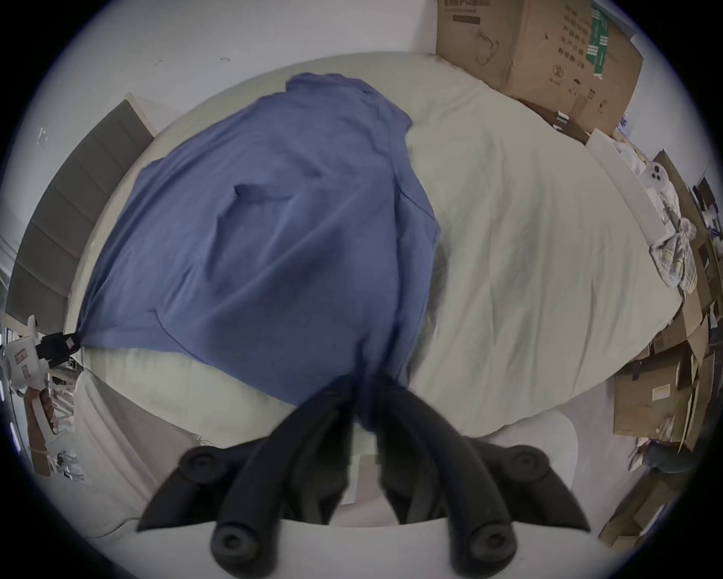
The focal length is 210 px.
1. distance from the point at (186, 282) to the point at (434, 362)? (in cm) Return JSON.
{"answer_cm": 24.3}
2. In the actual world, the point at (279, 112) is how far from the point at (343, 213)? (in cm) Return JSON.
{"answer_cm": 26.9}
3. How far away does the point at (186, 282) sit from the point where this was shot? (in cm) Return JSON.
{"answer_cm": 17.7}
